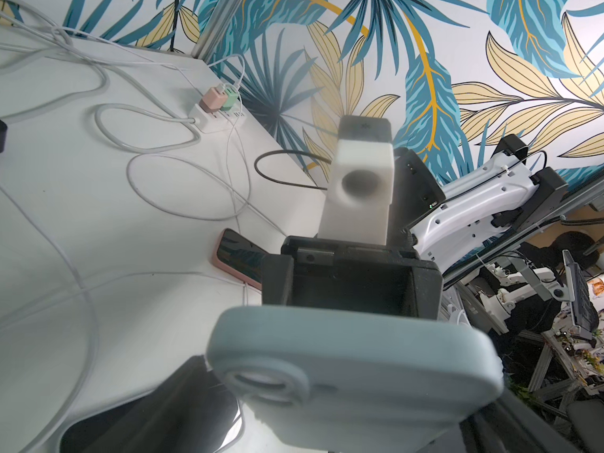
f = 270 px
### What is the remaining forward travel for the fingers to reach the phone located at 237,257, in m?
0.287

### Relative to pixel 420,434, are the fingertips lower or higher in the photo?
higher

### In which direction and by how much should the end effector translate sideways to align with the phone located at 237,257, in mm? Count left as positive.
143

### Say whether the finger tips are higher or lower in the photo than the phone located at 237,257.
lower

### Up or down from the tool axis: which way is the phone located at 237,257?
down

